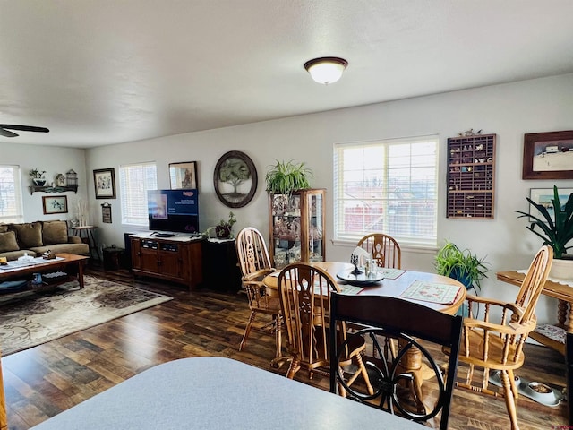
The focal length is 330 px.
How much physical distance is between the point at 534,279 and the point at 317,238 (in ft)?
7.53

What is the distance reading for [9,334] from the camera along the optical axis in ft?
11.5

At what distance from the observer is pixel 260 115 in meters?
4.33

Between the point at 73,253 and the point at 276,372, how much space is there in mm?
5208

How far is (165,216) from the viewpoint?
5695mm

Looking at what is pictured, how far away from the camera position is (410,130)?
144 inches

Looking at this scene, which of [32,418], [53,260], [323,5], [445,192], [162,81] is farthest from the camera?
[53,260]

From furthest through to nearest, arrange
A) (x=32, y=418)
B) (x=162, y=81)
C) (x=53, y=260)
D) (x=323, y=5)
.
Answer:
(x=53, y=260) > (x=162, y=81) > (x=32, y=418) > (x=323, y=5)

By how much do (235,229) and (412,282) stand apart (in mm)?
3235

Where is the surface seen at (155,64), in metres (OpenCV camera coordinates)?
(-1.00, -1.14, 2.55)

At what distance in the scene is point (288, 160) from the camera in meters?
4.55

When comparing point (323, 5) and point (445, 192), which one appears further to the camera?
point (445, 192)

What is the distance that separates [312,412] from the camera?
0.82 meters

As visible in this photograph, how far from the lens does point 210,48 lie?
227 cm

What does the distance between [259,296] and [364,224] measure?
1744mm

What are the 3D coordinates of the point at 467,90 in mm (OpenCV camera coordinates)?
(1792, -1234, 3307)

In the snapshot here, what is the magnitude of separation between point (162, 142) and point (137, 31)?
416 cm

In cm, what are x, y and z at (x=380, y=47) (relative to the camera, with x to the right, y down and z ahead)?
(65, -115, 229)

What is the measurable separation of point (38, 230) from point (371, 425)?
23.2 ft

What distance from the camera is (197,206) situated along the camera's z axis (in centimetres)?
534

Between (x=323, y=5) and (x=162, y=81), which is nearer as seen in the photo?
(x=323, y=5)

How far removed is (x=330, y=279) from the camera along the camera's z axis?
1891mm

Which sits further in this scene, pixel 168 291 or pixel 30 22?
pixel 168 291
